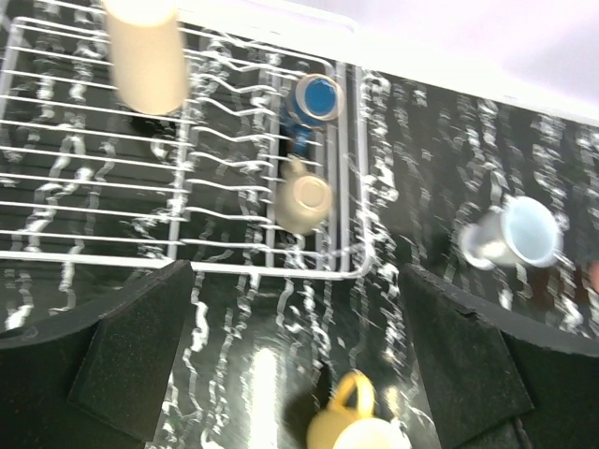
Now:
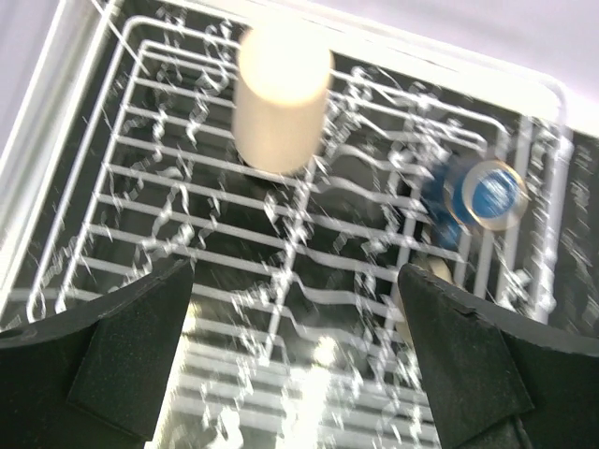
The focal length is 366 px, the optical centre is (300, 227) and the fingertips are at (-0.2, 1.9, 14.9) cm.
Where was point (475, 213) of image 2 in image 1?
[313, 113]
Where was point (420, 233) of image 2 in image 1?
[285, 152]
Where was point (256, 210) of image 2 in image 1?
[146, 148]
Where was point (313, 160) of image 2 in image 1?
[187, 104]
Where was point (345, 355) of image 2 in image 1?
[242, 255]
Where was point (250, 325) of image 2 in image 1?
[150, 238]
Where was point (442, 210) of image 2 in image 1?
[294, 123]
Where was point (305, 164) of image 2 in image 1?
[181, 106]
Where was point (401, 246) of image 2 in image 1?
[272, 162]
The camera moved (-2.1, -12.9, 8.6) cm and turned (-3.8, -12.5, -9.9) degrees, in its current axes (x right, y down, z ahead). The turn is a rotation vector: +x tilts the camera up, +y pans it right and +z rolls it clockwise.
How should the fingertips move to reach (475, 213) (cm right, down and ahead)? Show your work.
In image 1: (313, 113)
Lens distortion: small
Without the rotation = (313, 113) rotated by (3.8, 12.5, 9.9) degrees = (419, 92)
Shift in y = 92 - 213 = -121 px
Pixels from centre = 92 - 227 = -135 px
Depth = (focal length * move down - pixels from centre * move ahead) / shift = (366 * (-12.9) - (-135) * 8.6) / (-121) = (-4721.4 - (-1161)) / (-121) = -3560.4 / (-121) = 29.4 cm
Right of the camera ~ 14.2 cm
Down from the camera ~ -1.2 cm
Offset = (right, down, depth) - fingertips = (14.2, -1.2, 29.4) - (-0.2, 1.9, 14.9) = (14.4, -3.1, 14.5) cm
Between the fingers? no
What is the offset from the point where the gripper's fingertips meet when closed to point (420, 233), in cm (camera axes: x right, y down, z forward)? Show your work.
In image 1: (285, 152)
Lens distortion: small
Without the rotation = (285, 152) rotated by (3.8, 12.5, 9.9) degrees = (381, 130)
Shift in y = 130 - 233 = -103 px
Pixels from centre = 130 - 227 = -97 px
Depth = (focal length * move down - pixels from centre * move ahead) / shift = (366 * (-12.9) - (-97) * 8.6) / (-103) = (-4721.4 - (-834.2)) / (-103) = -3887.2 / (-103) = 37.7 cm
Right of the camera = (x - centre x) * depth / focal length = (420 - 300) * 37.7 / 366 = 12.4 cm
Down from the camera = (y - centre y) * depth / focal length = (233 - 227) * 37.7 / 366 = 0.6 cm
Offset = (right, down, depth) - fingertips = (12.4, 0.6, 37.7) - (-0.2, 1.9, 14.9) = (12.6, -1.3, 22.8) cm
Between the fingers? no
